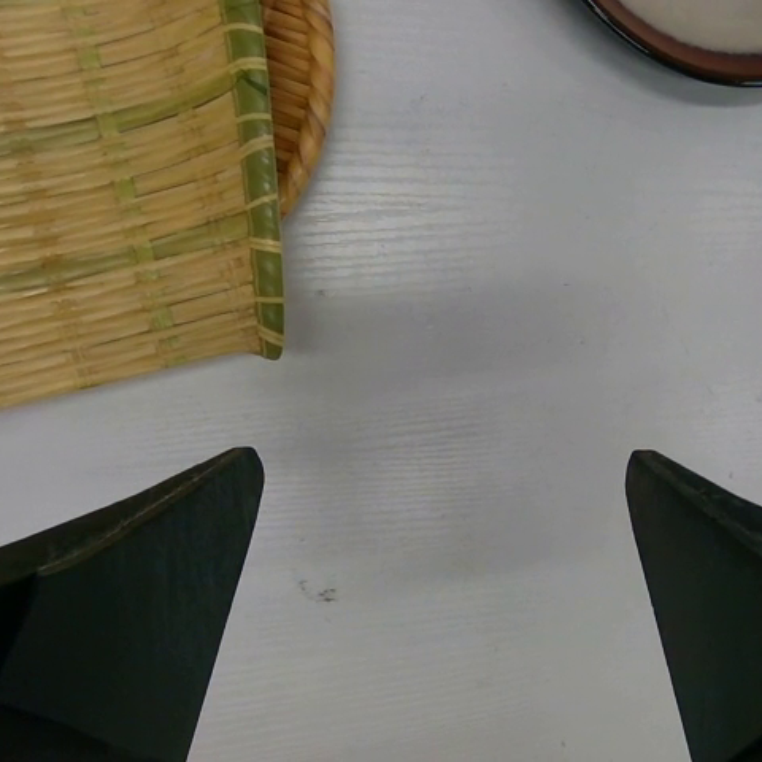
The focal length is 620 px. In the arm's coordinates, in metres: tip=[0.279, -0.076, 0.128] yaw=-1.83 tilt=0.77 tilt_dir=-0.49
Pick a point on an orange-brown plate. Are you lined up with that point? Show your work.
Orange-brown plate: at (304, 96)
Where the gripper would land if lowered straight down: (396, 396)
Error right in the picture ≈ -0.032 m
Error up in the picture ≈ 0.109 m
Picture right, in the arm's axes = (cos(yaw), sin(yaw)) = (cos(-1.83), sin(-1.83)) = (-0.256, -0.967)
Picture up, in the arm's axes = (-sin(yaw), cos(yaw)) = (0.967, -0.256)
Move = error right × picture right + error up × picture up = -0.032 × (-0.256, -0.967) + 0.109 × (0.967, -0.256) = (0.114, 0.003) m
Target = tip + move = (0.279, -0.076) + (0.114, 0.003) = (0.393, -0.073) m
Length of the move = √(0.114² + 0.003²) = 0.114 m
Lined up (within 0.02 m)? 0.114 ≥ 0.02, so no
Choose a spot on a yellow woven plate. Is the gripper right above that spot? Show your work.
Yellow woven plate: at (108, 191)
Where the gripper would land if lowered straight down: (396, 396)
Error right in the picture ≈ -0.094 m
Error up in the picture ≈ 0.073 m
Picture right, in the arm's axes = (cos(yaw), sin(yaw)) = (cos(-1.83), sin(-1.83)) = (-0.256, -0.967)
Picture up, in the arm's axes = (-sin(yaw), cos(yaw)) = (0.967, -0.256)
Move = error right × picture right + error up × picture up = -0.094 × (-0.256, -0.967) + 0.073 × (0.967, -0.256) = (0.095, 0.072) m
Target = tip + move = (0.279, -0.076) + (0.095, 0.072) = (0.374, -0.004) m
Length of the move = √(0.095² + 0.072²) = 0.119 m
Lined up (within 0.02 m)? 0.119 ≥ 0.02, so no
